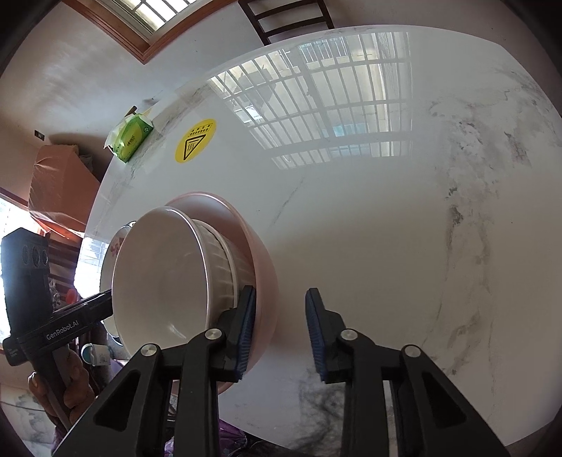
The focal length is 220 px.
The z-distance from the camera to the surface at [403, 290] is 141 millimetres.
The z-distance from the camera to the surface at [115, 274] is 136 millimetres.
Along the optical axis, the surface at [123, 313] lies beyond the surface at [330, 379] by 66 millimetres.
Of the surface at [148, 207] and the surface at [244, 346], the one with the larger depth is the surface at [148, 207].
